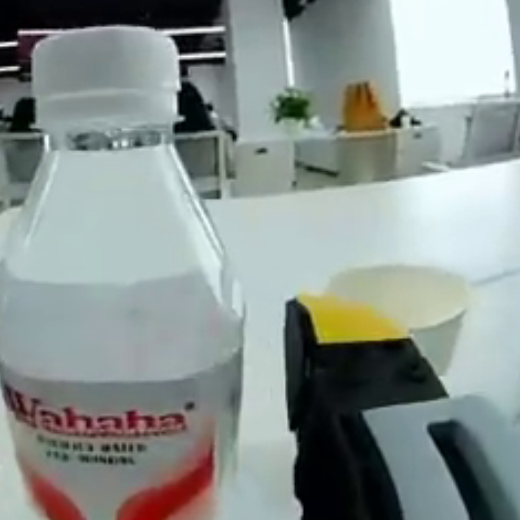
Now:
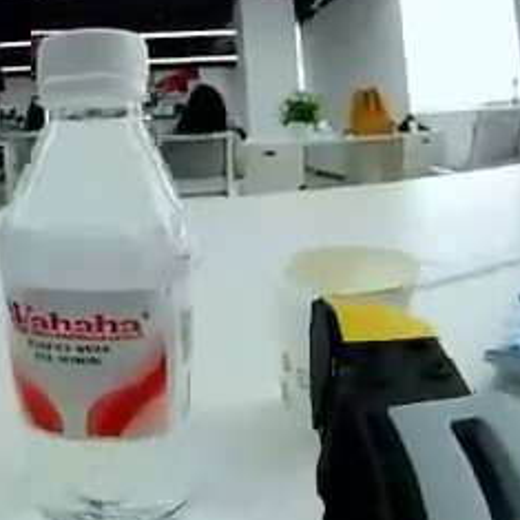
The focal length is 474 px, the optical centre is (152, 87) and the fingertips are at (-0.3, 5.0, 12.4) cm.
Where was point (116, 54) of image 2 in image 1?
[137, 65]
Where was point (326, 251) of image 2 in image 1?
[358, 271]
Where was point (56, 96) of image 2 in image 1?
[62, 116]
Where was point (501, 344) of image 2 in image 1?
out of view
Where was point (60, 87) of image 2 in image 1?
[68, 105]
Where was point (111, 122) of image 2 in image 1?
[136, 151]
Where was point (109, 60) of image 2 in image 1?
[129, 74]
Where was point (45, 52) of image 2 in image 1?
[42, 58]
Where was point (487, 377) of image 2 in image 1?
out of view
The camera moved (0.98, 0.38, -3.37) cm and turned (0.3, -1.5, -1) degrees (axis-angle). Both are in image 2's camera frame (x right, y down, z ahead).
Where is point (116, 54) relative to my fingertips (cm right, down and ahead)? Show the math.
Match in image 1: (137, 65)
Lens distortion: small
Corrected for the turn = (137, 65) rotated by (-0.3, 1.5, 1) degrees = (150, 67)
Parallax in x = 150 − 116 = 34 px
Pixels from centre = 150 − 152 = -2 px
Depth = (focal length × move right − pixels from centre × move ahead) / parallax = (474 × 0.98 − (-2) × (-3.37)) / 34 = (464.52 − 6.74) / 34 = 457.78 / 34 = 13.5 cm
Right of the camera = (x − centre x) × depth / focal length = (116 − 152) × 13.5 / 474 = -1.0 cm
Down from the camera = (y − centre y) × depth / focal length = (54 − 87) × 13.5 / 474 = -0.9 cm
From the fingertips = (right, down, depth) − fingertips = (-1.0, -0.9, 13.5) − (-0.3, 5.0, 12.4) = (-0.7, -5.9, 1.1) cm
If I closed now, would that point be between the fingertips? no
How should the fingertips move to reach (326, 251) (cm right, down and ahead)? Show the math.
Match in image 1: (358, 271)
Lens distortion: too large to triangulate
Estimated depth ≈ 22.9 cm
Right of the camera ≈ 9.3 cm
Down from the camera ≈ 8.7 cm
From the fingertips = (right, down, depth) − fingertips = (9.3, 8.7, 22.9) − (-0.3, 5.0, 12.4) = (9.6, 3.7, 10.5) cm
If I closed now, would that point be between the fingertips? no
